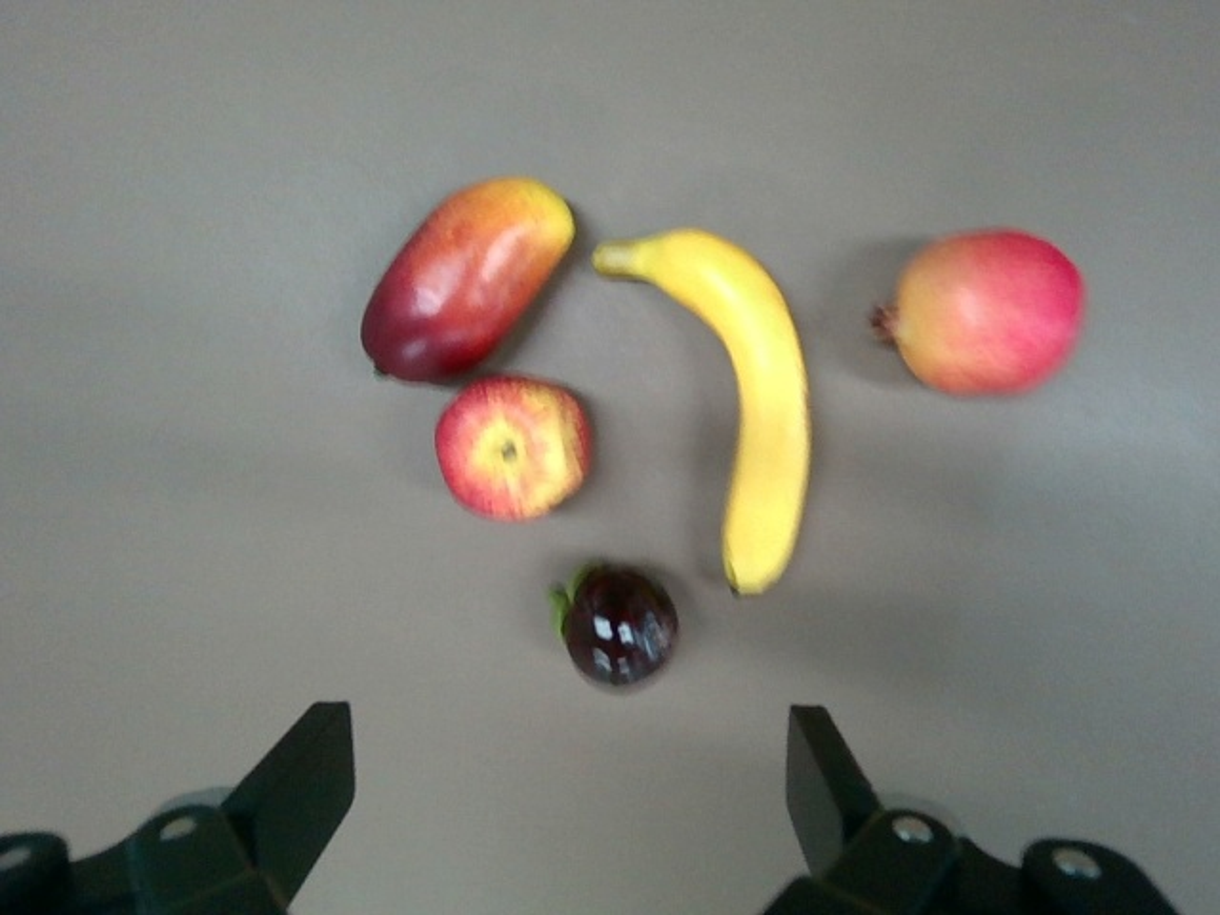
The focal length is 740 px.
Q: With pixel x growing to the right, is the x of the apple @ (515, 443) minus the x of the pinkish-red round fruit @ (984, 315) negative or positive?
A: negative
Q: Is the pinkish-red round fruit @ (984, 315) most distant from the left or right edge of the photo?
A: left
Q: Suppose the banana was accidentally set down in the apple's spot. To return it, should it go left or right in this view?
A: right
